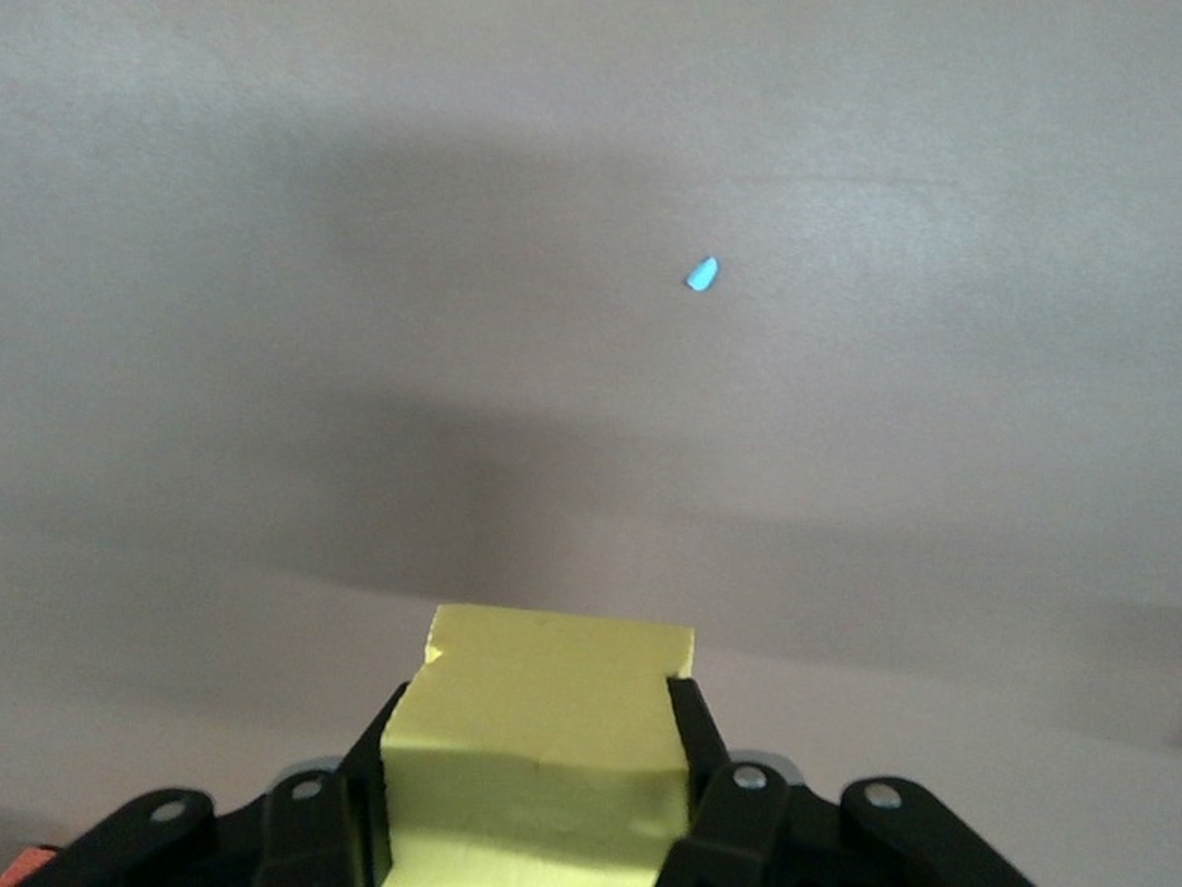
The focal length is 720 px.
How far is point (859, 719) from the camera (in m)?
0.309
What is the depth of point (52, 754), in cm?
33.3
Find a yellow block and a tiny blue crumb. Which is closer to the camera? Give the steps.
Yellow block: at (536, 758), depth ≈ 12.1 cm
Tiny blue crumb: at (699, 281), depth ≈ 25.1 cm
Compare the depths: 12.1 < 25.1
Answer: yellow block
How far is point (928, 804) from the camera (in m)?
0.104
